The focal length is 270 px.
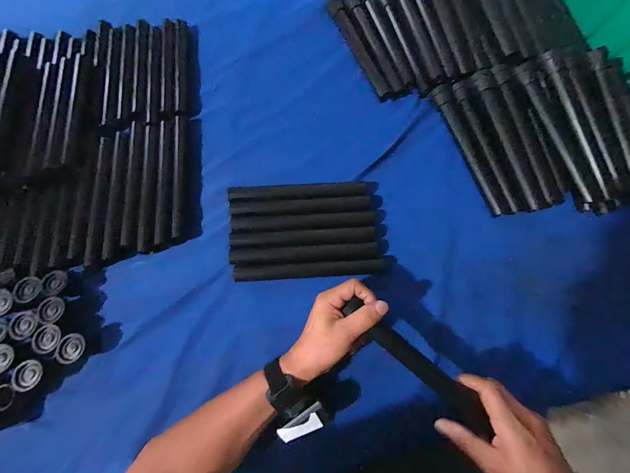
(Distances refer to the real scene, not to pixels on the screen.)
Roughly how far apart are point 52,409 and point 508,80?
84.9 centimetres

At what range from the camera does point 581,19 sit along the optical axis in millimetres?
536

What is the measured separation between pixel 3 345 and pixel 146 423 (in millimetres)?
216

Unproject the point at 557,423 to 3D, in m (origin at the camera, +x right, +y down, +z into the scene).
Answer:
(0.879, 0.678, 0.977)

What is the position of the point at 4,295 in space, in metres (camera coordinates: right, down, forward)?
(-0.431, 0.081, 0.374)

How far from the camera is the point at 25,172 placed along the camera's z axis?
16.86 inches

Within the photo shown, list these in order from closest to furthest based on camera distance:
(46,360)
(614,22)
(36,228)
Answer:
(46,360) → (36,228) → (614,22)

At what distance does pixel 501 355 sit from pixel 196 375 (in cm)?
43.2

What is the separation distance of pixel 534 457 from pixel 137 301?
1.645ft

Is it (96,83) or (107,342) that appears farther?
(96,83)

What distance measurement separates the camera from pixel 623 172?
16.47 inches

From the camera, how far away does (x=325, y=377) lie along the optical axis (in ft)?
1.21

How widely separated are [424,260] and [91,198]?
0.54 metres

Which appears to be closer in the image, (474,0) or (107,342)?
(107,342)

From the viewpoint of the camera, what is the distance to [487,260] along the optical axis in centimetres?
42.0

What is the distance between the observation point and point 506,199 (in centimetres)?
43.1

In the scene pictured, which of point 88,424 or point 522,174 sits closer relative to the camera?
point 88,424

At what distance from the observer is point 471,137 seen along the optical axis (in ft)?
1.52

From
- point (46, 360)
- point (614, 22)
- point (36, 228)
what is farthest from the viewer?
point (614, 22)

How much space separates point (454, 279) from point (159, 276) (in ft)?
1.47

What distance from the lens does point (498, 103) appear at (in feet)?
1.49

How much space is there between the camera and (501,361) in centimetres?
38.1

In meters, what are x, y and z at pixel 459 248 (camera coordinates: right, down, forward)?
(0.231, 0.019, 0.430)
